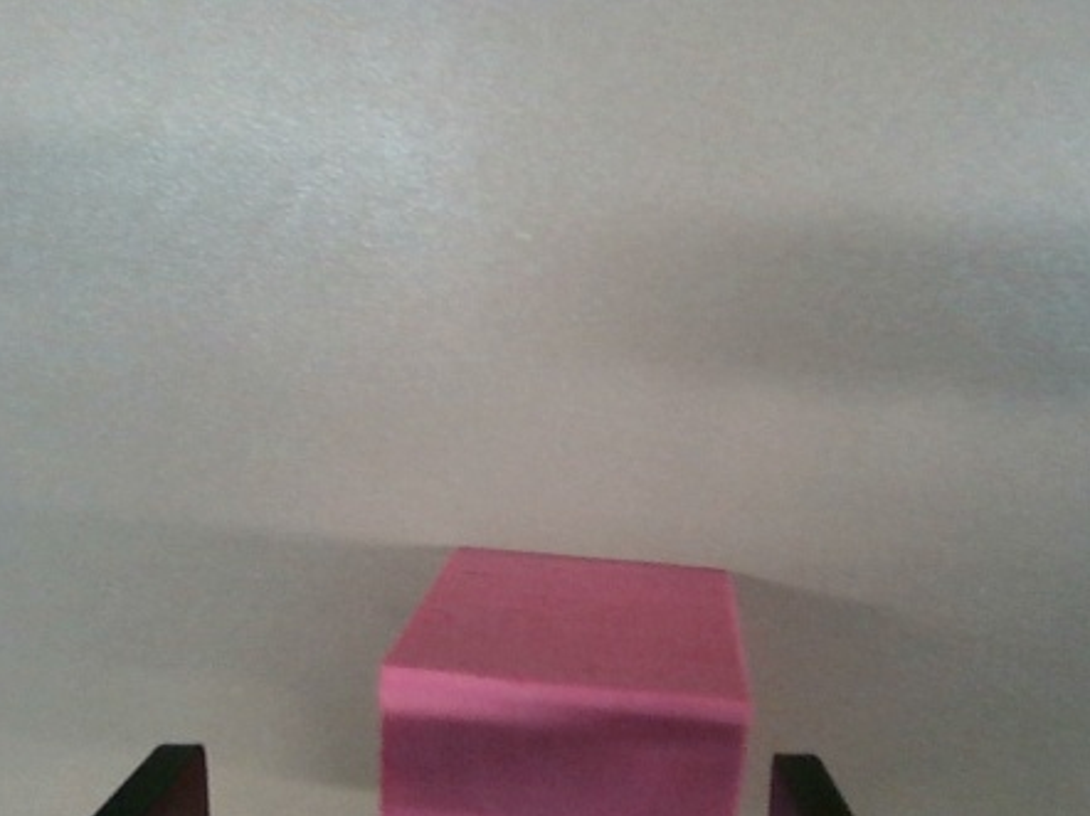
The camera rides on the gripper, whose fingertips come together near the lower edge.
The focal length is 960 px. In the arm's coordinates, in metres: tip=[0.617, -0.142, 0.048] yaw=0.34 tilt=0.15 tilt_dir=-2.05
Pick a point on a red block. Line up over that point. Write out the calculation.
Red block: pixel (565, 777)
Spot straight below the gripper: (490, 803)
Gap right in the picture ~ 0.013 m
Gap up in the picture ~ 0.010 m
Picture right, in the arm's axes = (cos(yaw), sin(yaw)) = (cos(0.34), sin(0.34)) = (0.943, 0.333)
Picture up, in the arm's axes = (-sin(yaw), cos(yaw)) = (-0.333, 0.943)
Move = gap right * picture right + gap up * picture up = 0.013 * (0.943, 0.333) + 0.010 * (-0.333, 0.943) = (0.009, 0.014) m
Goal = tip + move = (0.617, -0.142) + (0.009, 0.014) = (0.626, -0.128) m
Distance to move = sqrt(0.009**2 + 0.014**2) = 0.017 m
Lined up already (within 0.02 m)? 0.017 < 0.02, so yes
